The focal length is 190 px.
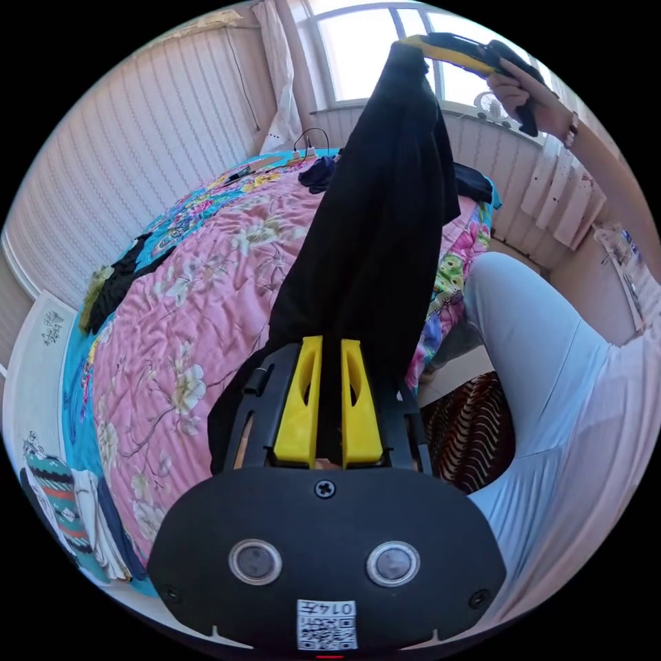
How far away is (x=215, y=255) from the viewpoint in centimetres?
47.3

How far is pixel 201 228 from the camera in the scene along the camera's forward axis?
0.611 metres

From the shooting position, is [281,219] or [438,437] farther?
[281,219]

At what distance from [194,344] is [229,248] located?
310 mm

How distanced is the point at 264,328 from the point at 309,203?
0.455m

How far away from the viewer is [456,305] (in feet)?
1.194

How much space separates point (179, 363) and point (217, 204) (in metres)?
0.901

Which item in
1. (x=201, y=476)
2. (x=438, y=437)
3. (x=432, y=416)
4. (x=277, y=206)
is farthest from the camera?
(x=277, y=206)

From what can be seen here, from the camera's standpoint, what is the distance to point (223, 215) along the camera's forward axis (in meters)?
0.593

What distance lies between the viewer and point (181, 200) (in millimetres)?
1103

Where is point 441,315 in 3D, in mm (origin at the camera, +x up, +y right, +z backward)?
(43, 216, -350)

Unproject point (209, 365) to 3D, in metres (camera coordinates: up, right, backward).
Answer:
(-0.051, -0.213, -0.294)

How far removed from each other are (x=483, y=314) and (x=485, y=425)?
203mm

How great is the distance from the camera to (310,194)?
0.561 m

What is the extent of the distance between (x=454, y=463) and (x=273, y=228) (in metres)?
0.690

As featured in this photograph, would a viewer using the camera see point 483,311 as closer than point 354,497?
No

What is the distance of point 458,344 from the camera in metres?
0.478

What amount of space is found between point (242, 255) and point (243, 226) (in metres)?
0.171

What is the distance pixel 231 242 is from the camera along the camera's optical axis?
0.493 m

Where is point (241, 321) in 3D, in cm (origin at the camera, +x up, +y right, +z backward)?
(2.8, -16.6, -33.0)

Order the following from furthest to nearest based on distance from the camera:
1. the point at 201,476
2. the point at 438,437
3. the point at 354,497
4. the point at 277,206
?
the point at 277,206, the point at 438,437, the point at 201,476, the point at 354,497

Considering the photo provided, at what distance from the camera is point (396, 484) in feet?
0.152

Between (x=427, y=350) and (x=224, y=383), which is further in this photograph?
(x=427, y=350)
